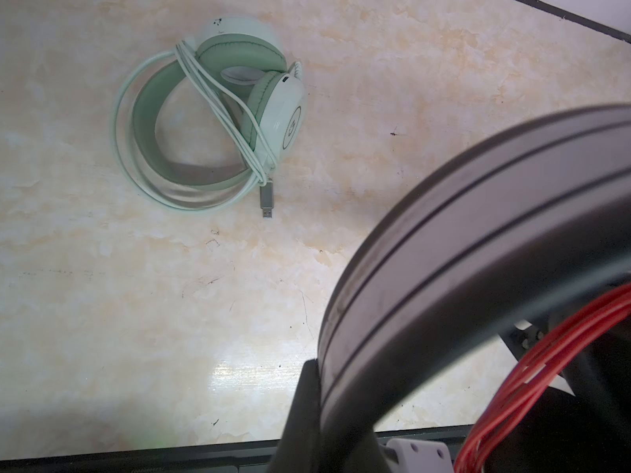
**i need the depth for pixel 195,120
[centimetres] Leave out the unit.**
34.6

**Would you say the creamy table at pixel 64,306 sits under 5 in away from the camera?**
No.

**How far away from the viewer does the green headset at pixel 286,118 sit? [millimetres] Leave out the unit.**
277

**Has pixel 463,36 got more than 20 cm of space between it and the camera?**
Yes.

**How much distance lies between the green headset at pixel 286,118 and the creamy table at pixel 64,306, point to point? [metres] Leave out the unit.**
0.318

